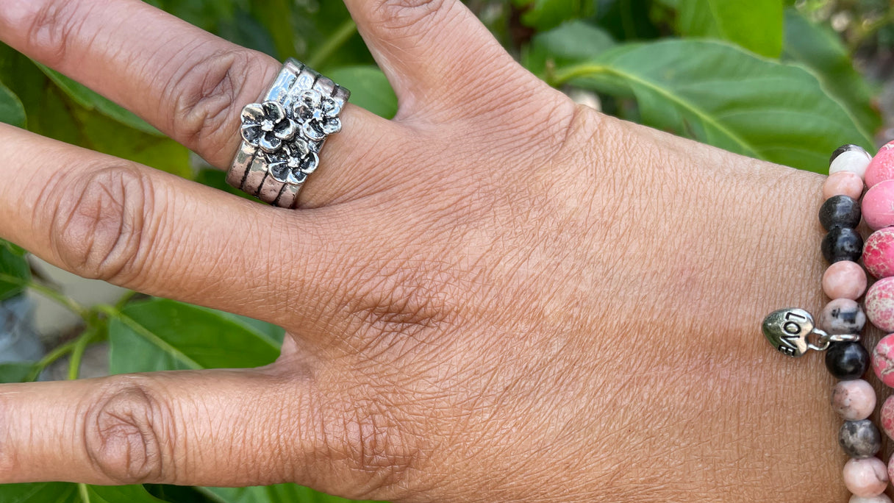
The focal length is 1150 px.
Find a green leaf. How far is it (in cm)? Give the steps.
Position in the image: (725, 98)
Edge pixels: (561, 71), (871, 139)
Apparent size = √((871 - 561)² + (139 - 71)²) = 317 px
Actual size ≈ 6.5 cm
Distance = focal length × actual size / apparent size = 1150 × 6.5 / 317 = 23.6 cm
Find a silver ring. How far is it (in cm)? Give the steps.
Position in the image: (286, 134)
Edge pixels: (253, 195), (319, 74)
Apparent size = √((319 - 253)² + (195 - 74)²) = 138 px
Actual size ≈ 2.2 cm
Distance = focal length × actual size / apparent size = 1150 × 2.2 / 138 = 18.3 cm
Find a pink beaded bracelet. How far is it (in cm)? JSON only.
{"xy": [889, 360], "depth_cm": 17.9}
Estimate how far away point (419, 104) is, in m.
0.197
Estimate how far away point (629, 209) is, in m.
0.198
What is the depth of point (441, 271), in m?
0.190
